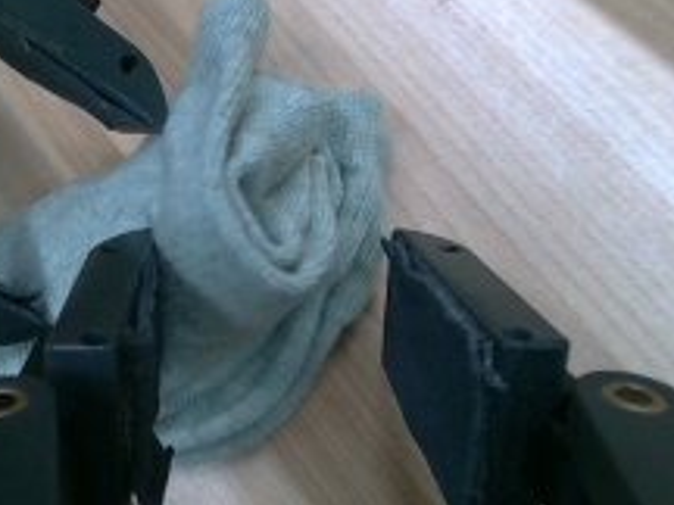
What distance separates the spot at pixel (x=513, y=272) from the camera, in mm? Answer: 120mm
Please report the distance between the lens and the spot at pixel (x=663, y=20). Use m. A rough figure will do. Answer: 0.13m
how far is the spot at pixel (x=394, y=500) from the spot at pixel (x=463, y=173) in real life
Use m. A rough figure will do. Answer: 0.06m
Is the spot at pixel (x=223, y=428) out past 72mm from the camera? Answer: yep
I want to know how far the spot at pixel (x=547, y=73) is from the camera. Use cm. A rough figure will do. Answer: 13cm
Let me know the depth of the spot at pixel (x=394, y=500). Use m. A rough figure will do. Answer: 0.11m
